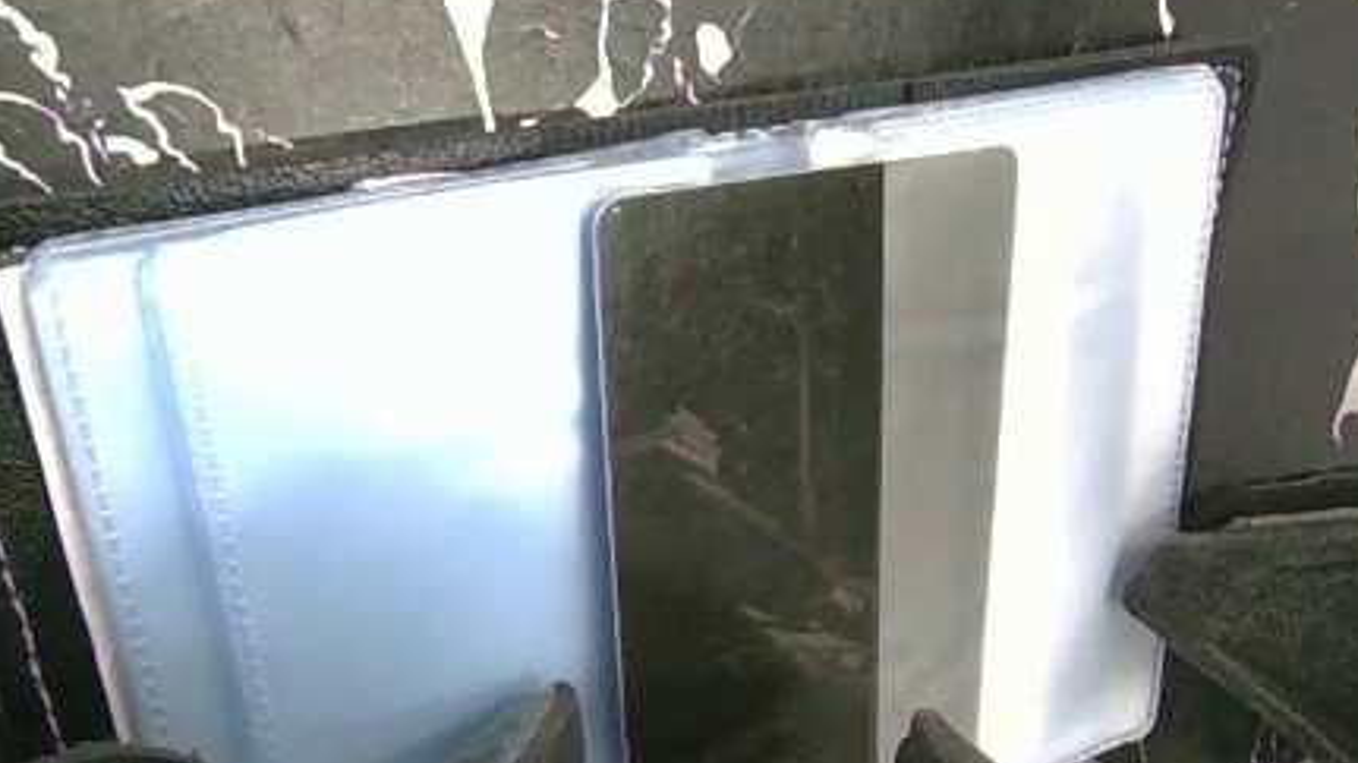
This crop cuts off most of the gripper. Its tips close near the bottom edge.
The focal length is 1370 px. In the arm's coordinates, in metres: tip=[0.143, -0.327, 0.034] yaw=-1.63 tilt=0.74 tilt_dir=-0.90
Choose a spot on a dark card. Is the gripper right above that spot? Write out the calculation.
Dark card: at (738, 269)
Spot straight below the gripper: (682, 703)
Gap right in the picture: about 0.007 m
Gap up in the picture: about 0.049 m
Picture right, in the arm's axes = (cos(yaw), sin(yaw)) = (cos(-1.63), sin(-1.63)) = (-0.059, -0.998)
Picture up, in the arm's axes = (-sin(yaw), cos(yaw)) = (0.998, -0.059)
Move = gap right * picture right + gap up * picture up = 0.007 * (-0.059, -0.998) + 0.049 * (0.998, -0.059) = (0.048, -0.010) m
New position = tip + move = (0.143, -0.327) + (0.048, -0.010) = (0.191, -0.337) m
Distance to move = sqrt(0.048^2 + (-0.010)^2) = 0.049 m
Lined up (within 0.02 m)? 0.049 >= 0.02, so no
